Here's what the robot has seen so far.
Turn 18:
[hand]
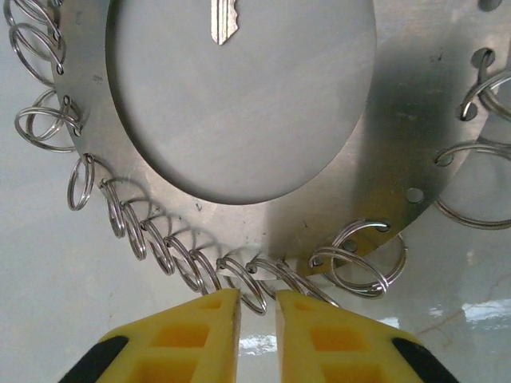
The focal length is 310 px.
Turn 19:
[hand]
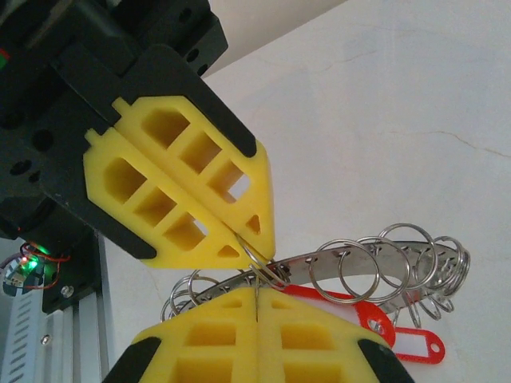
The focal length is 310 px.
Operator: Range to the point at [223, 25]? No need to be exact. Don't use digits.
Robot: twenty-five inches
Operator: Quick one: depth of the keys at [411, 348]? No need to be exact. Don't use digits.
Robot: nine inches
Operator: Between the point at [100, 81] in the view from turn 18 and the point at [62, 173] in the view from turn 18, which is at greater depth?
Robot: the point at [62, 173] in the view from turn 18
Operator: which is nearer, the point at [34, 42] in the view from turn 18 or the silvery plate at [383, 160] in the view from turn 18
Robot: the silvery plate at [383, 160] in the view from turn 18
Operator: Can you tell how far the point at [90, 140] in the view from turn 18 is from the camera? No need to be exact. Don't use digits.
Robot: five inches
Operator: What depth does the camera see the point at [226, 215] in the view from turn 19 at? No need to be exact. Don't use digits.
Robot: four inches
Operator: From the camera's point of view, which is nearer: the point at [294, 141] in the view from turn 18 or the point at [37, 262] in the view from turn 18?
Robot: the point at [294, 141] in the view from turn 18
